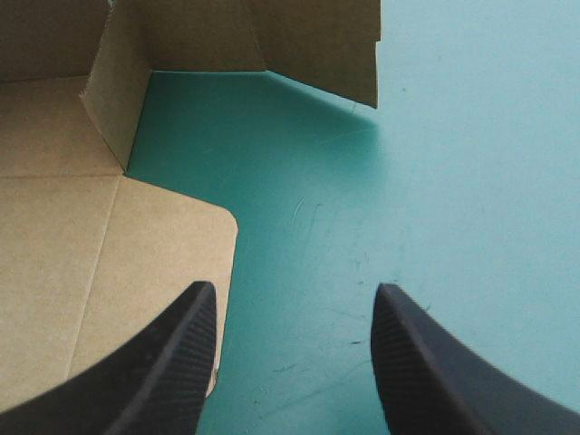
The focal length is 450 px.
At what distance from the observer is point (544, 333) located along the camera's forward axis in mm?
239

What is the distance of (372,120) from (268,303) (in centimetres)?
14.1

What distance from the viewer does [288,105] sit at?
0.327 m

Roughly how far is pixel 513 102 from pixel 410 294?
14.6cm

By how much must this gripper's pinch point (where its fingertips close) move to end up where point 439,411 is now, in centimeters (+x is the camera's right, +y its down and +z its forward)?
(2.3, 0.3, -4.9)

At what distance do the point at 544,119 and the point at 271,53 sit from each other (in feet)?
0.613

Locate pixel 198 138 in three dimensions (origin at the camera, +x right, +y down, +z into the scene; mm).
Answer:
(-66, -43, 330)

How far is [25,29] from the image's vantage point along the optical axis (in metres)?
0.326

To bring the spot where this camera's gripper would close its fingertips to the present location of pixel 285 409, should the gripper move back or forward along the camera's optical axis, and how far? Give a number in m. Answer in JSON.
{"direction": "forward", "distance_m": 0.120}

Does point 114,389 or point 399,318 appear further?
point 399,318

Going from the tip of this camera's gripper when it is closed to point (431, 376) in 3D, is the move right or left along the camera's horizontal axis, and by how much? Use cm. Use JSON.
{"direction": "right", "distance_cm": 2.3}

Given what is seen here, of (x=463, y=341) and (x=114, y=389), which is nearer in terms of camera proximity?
(x=114, y=389)

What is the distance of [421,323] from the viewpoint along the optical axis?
0.097m

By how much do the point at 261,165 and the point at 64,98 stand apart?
18.0cm

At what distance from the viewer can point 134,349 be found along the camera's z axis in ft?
0.276

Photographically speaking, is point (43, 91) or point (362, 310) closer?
point (362, 310)

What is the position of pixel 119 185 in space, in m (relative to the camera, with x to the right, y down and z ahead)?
(-0.122, -0.008, 0.322)

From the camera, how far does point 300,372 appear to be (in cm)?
24.9

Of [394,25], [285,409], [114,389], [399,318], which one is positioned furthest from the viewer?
[394,25]

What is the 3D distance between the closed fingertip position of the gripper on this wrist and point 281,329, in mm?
145

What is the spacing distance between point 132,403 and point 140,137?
299mm

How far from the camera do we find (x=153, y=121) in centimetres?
34.5

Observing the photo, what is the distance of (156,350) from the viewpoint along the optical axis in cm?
8.4

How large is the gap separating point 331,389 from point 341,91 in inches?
7.62

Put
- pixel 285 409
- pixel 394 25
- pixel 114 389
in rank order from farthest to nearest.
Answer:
1. pixel 394 25
2. pixel 285 409
3. pixel 114 389

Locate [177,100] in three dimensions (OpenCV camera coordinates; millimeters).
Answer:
(-87, -75, 350)

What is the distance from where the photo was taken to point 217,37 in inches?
12.68
